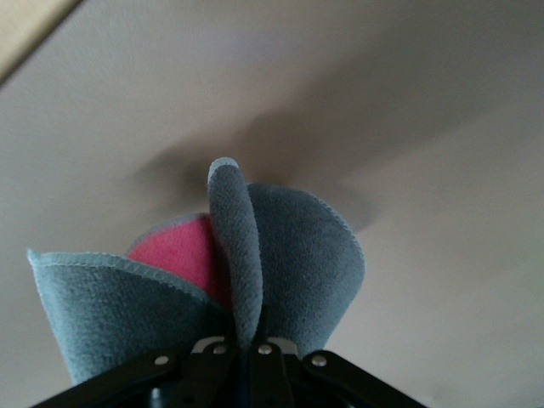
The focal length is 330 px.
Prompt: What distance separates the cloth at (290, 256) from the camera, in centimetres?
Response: 16.1cm.

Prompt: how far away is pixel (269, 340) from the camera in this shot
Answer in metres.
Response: 0.126m.

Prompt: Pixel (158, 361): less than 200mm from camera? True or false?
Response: True.

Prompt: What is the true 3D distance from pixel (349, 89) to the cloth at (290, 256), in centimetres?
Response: 11.4cm.

